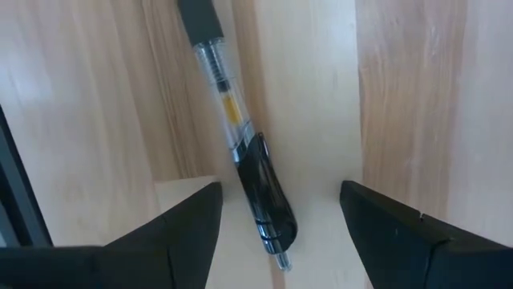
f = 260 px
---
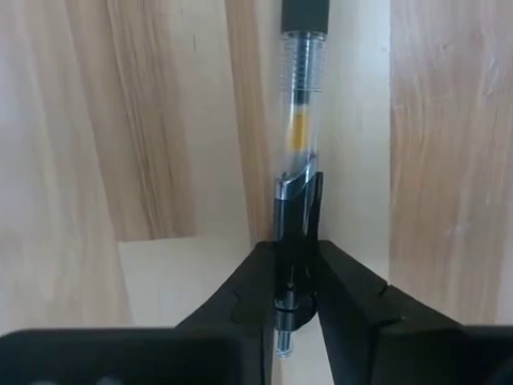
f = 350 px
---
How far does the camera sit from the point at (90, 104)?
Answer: 9.6 cm
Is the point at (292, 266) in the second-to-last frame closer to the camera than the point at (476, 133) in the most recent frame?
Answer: no
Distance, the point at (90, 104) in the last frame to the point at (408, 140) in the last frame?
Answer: 8.9 cm
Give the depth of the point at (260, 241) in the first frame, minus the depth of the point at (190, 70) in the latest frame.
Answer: 2.0 cm
